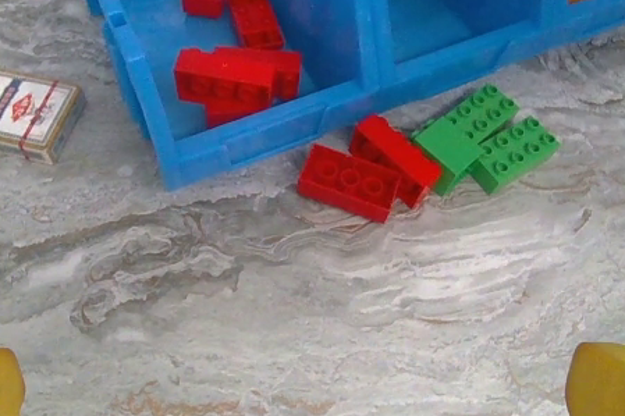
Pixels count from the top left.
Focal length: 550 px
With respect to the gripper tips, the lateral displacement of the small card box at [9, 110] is 19.7 cm left.
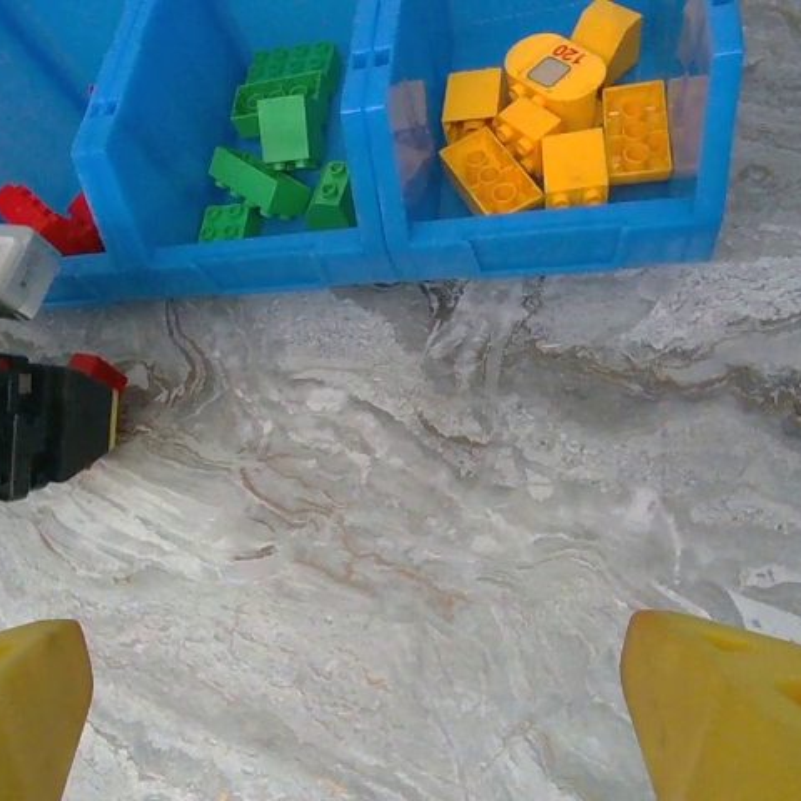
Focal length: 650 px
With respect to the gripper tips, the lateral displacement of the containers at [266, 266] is 4.6 cm left.
